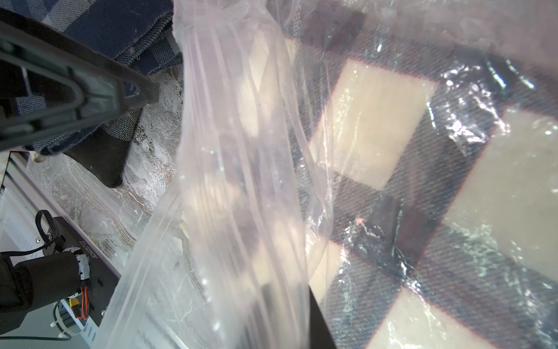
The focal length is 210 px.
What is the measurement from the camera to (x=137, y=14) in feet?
0.734

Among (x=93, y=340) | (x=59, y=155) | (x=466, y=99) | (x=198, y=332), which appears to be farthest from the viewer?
(x=59, y=155)

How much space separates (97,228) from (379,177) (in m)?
0.402

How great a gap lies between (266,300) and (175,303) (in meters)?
0.250

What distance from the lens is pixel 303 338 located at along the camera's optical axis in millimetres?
72

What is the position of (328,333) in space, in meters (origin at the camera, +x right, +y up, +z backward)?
(0.016, -0.047, -0.067)

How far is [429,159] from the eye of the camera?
149 mm

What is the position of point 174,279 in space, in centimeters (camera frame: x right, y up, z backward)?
(-13.4, -12.6, -27.5)

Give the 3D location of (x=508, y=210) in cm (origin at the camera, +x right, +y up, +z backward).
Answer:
(15.4, -2.3, -14.1)

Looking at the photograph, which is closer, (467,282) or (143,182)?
(467,282)

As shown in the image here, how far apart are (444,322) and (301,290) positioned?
0.137m

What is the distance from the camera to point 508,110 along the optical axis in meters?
0.137

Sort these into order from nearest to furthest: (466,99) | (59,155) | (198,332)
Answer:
1. (466,99)
2. (198,332)
3. (59,155)

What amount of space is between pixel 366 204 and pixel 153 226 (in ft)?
0.889

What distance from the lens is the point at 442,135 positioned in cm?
14.5

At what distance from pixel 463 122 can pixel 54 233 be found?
548 mm

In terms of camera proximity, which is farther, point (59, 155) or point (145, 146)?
point (59, 155)

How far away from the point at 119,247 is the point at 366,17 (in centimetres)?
39.2

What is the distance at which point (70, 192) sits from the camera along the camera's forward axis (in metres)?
0.356

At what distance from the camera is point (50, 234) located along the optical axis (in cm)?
35.7

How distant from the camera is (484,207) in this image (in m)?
0.144

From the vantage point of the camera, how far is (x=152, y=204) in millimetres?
292

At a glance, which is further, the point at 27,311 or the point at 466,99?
the point at 27,311
